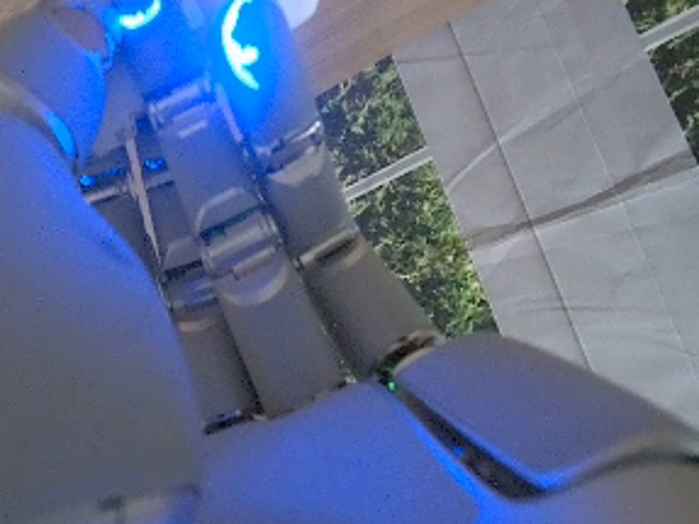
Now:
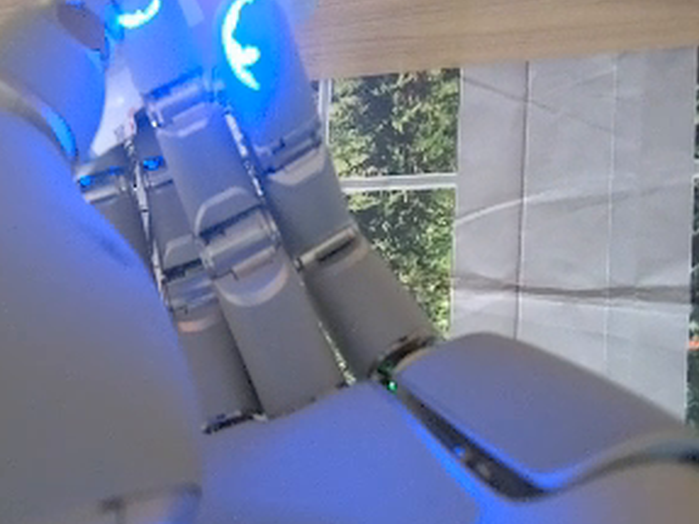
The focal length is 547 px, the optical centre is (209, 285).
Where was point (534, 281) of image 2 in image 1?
[542, 210]
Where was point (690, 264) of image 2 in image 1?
[680, 129]
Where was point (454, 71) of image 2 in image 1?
[387, 60]
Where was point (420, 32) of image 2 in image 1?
[344, 45]
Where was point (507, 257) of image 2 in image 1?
[508, 199]
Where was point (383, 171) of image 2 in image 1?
[361, 175]
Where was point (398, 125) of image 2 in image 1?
[357, 129]
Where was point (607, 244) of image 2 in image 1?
[595, 146]
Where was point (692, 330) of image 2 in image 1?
out of view
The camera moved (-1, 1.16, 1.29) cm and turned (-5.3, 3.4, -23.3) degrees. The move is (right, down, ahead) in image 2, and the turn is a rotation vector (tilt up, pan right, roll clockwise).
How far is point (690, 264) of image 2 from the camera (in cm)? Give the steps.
Match in image 1: (680, 129)
Lens distortion: small, but non-square pixels can throw off triangulation
Depth ≈ 36.7 cm
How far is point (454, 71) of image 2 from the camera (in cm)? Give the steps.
Match in image 1: (387, 60)
Lens distortion: small, but non-square pixels can throw off triangulation
Depth ≈ 44.3 cm
